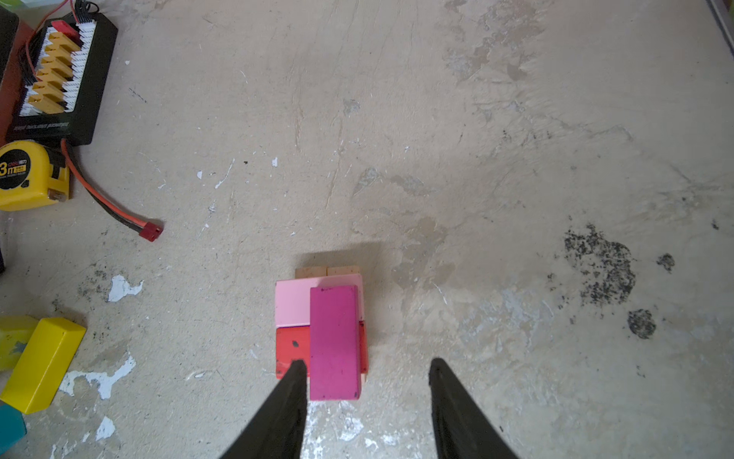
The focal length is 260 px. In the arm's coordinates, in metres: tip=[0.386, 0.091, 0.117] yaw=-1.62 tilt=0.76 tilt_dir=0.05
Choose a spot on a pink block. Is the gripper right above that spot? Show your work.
Pink block: at (335, 324)
Where the gripper would land: (376, 341)
Error right in the picture ≈ -0.024 m
Error up in the picture ≈ 0.014 m
Picture right, in the arm's axes = (cos(yaw), sin(yaw)) = (cos(-1.62), sin(-1.62)) = (-0.049, -0.999)
Picture up, in the arm's axes = (-sin(yaw), cos(yaw)) = (0.999, -0.049)
Move = error right × picture right + error up × picture up = -0.024 × (-0.049, -0.999) + 0.014 × (0.999, -0.049) = (0.015, 0.023) m
New position = tip + move = (0.386, 0.091) + (0.015, 0.023) = (0.401, 0.114) m
Length of the move = √(0.015² + 0.023²) = 0.027 m
Lined up (within 0.02 m)? 0.027 ≥ 0.02, so no
